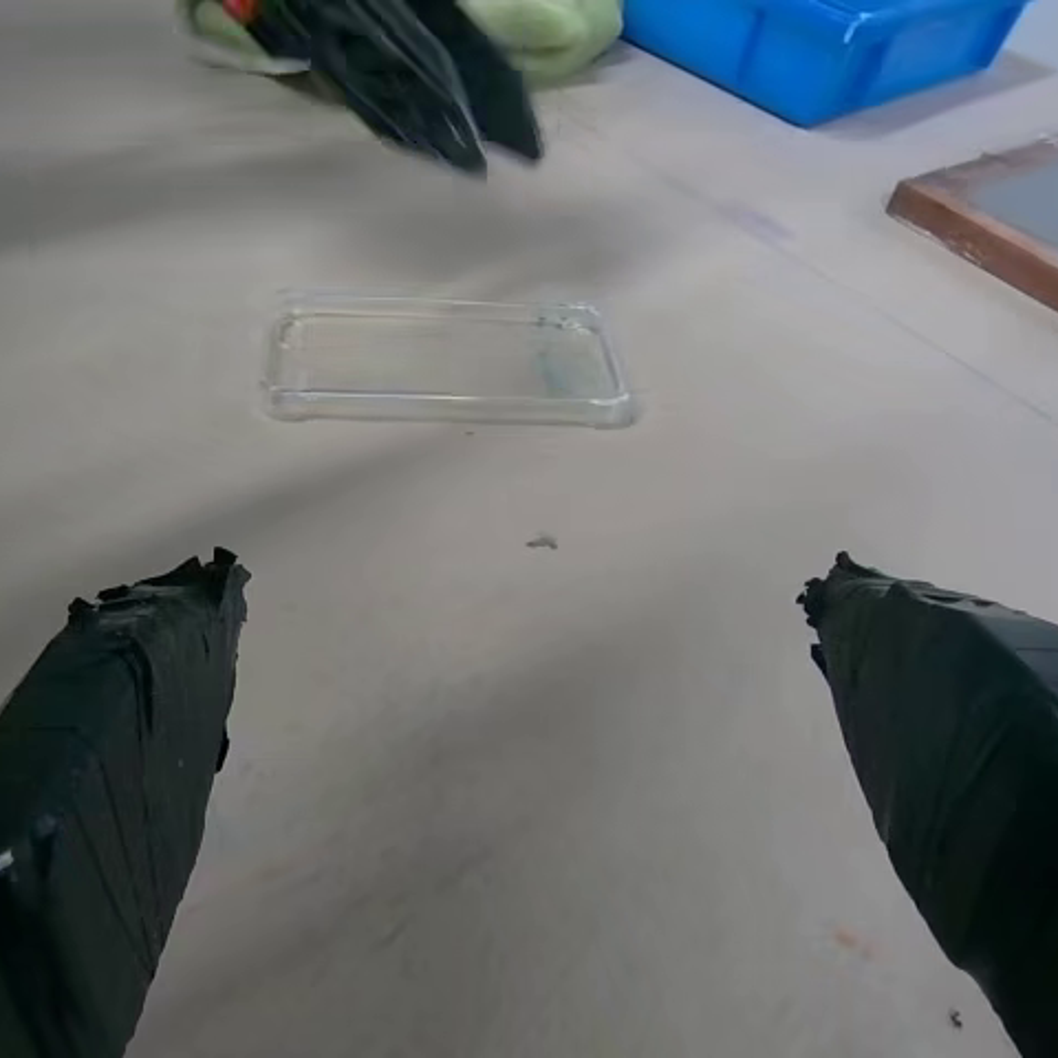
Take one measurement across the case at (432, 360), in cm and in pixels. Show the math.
Real size ≈ 11.7 cm
Edges: (268, 356), (618, 365)
Size in the image = √((618 − 268)² + (365 − 356)²) = 350 px
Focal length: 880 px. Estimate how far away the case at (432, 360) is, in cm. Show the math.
Distance from the camera = focal length × real size / size in the image = 880 × 11.7 / 350 = 29.4 cm
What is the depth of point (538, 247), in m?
0.348
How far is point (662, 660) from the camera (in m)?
0.215
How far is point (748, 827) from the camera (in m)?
0.186
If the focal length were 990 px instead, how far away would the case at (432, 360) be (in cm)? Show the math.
Distance from the camera = focal length × real size / size in the image = 990 × 11.7 / 350 = 33.1 cm
